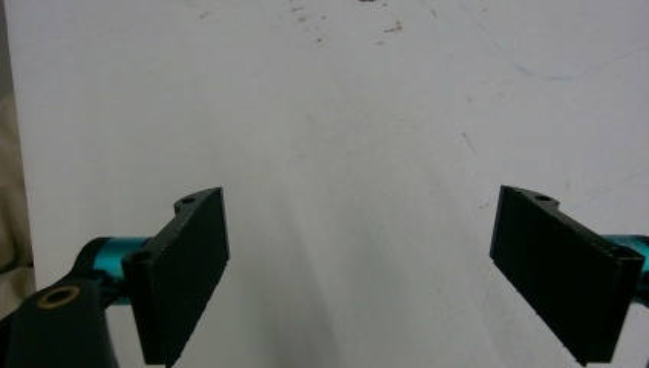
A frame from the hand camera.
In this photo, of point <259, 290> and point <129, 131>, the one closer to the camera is point <259, 290>.
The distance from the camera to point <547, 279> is 7.9 centimetres.
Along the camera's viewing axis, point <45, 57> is 21.1 centimetres out.
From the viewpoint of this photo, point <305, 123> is 19.8 centimetres away.
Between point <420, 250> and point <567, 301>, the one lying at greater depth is point <420, 250>.
